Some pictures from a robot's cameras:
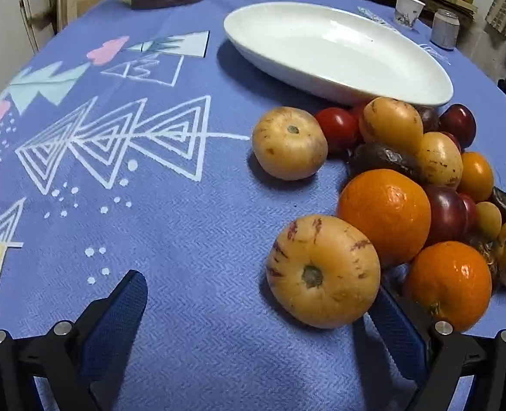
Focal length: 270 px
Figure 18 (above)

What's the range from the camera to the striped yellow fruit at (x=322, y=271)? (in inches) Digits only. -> 3.6
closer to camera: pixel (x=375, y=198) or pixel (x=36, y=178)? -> pixel (x=375, y=198)
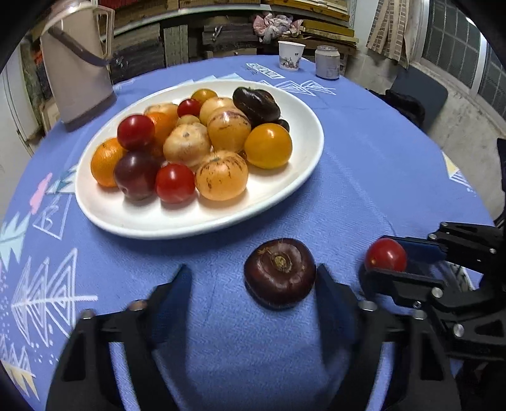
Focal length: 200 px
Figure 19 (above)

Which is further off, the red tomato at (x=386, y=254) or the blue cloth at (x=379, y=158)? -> blue cloth
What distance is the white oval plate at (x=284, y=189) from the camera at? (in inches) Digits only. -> 4.6
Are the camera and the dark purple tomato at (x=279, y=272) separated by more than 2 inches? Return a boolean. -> True
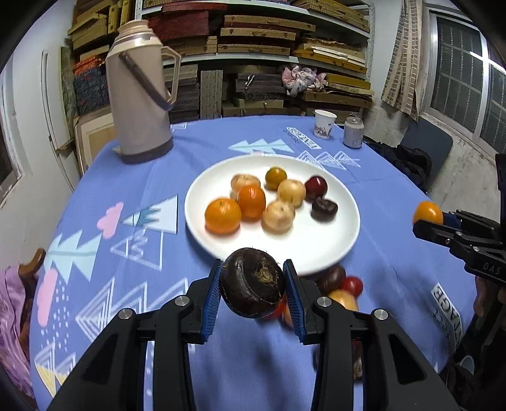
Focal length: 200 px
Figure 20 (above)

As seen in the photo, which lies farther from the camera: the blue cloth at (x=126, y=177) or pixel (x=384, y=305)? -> blue cloth at (x=126, y=177)
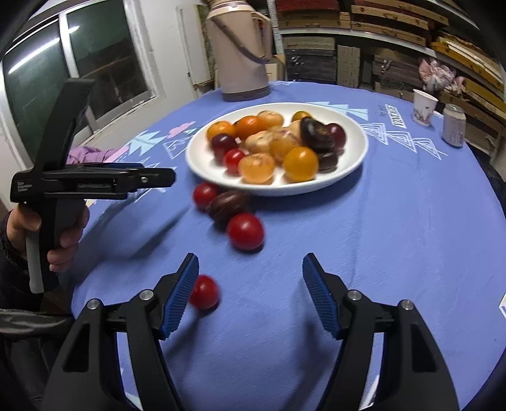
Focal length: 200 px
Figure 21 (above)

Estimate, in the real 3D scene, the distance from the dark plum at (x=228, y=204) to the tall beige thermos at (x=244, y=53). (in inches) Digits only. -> 18.9
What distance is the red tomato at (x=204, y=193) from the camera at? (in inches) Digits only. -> 7.9
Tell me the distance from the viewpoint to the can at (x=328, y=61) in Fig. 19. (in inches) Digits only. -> 13.5
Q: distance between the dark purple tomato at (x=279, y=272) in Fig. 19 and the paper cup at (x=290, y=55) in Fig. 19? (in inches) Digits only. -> 20.8
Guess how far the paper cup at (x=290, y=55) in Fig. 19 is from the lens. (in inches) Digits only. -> 14.7
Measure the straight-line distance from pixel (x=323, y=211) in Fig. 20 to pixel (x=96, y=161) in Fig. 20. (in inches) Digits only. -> 24.6
